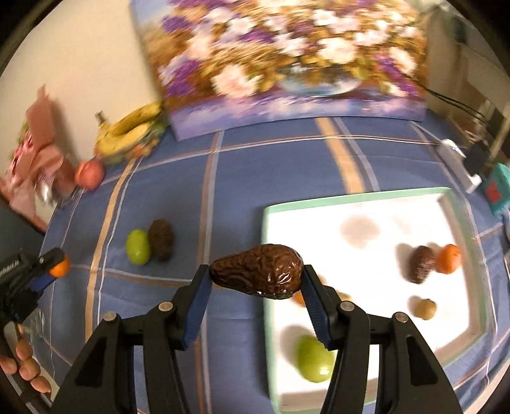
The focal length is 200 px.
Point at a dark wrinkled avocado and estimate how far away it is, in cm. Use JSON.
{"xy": [266, 270], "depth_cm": 10.2}
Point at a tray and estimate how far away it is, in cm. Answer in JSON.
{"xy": [358, 240], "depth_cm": 21.1}
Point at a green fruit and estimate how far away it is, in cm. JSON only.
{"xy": [137, 243], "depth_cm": 23.3}
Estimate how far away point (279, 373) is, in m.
0.15
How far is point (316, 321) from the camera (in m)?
0.08
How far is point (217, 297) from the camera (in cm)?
21.2
